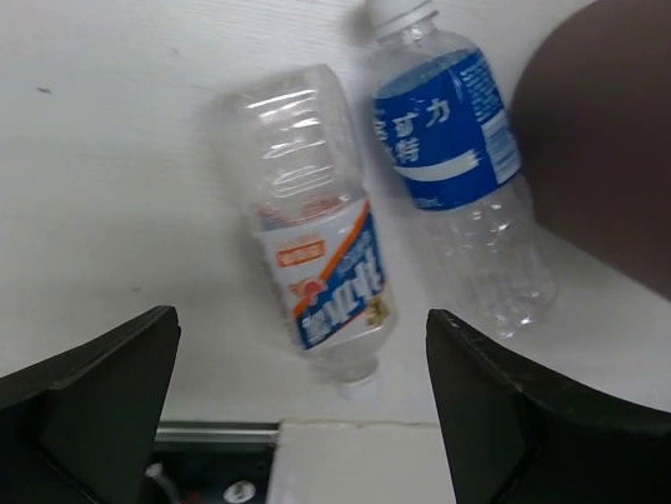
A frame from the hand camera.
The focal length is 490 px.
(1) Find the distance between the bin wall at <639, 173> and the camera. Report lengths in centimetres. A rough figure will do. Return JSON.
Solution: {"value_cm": 22}
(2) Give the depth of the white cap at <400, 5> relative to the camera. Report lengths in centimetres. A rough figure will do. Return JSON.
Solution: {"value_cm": 24}
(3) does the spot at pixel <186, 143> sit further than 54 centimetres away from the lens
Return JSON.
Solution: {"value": false}
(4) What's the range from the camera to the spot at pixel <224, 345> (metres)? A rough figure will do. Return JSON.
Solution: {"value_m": 0.32}
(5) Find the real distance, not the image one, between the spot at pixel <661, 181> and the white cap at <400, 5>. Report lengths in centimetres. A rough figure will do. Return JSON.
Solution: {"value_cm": 14}
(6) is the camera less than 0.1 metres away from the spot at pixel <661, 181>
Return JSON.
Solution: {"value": false}
